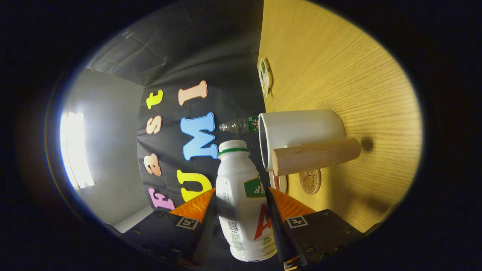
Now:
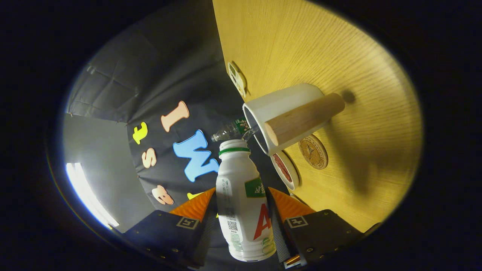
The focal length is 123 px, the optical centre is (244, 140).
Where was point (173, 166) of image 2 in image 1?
[174, 139]
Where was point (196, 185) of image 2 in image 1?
[189, 164]
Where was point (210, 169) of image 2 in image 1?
[208, 154]
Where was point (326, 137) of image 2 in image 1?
[327, 170]
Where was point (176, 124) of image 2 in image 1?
[191, 100]
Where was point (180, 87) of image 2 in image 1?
[207, 67]
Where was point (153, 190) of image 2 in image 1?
[146, 157]
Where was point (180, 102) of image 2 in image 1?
[202, 81]
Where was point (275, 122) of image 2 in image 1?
[284, 155]
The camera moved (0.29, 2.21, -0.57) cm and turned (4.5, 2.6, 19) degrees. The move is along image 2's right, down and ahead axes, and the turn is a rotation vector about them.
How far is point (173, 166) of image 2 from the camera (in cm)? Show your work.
Same point in image 1: (174, 139)
Lens distortion: too large to triangulate
Estimated depth: about 86.7 cm
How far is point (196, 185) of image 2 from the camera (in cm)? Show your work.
Same point in image 1: (189, 164)
Lens distortion: too large to triangulate
Estimated depth: about 82.6 cm
